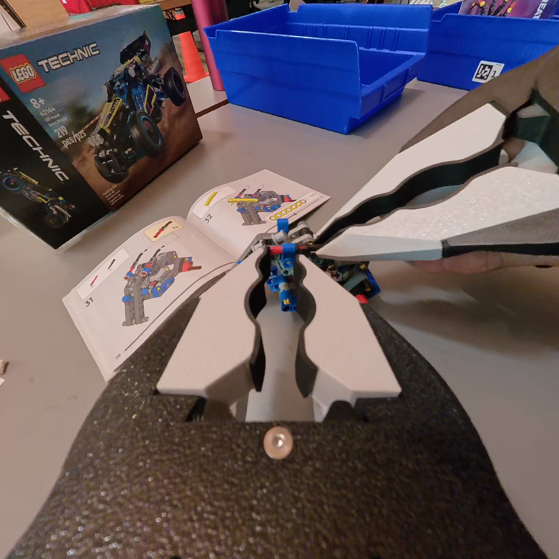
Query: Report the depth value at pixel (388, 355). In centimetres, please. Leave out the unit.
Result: 7.4
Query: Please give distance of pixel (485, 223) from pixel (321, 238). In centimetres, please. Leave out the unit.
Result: 7.7
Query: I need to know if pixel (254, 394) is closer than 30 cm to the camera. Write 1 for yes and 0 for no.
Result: 1
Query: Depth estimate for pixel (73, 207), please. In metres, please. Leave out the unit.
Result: 0.249
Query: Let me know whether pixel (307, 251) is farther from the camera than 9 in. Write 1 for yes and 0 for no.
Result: 0
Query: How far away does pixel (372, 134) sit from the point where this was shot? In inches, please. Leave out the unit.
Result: 13.8
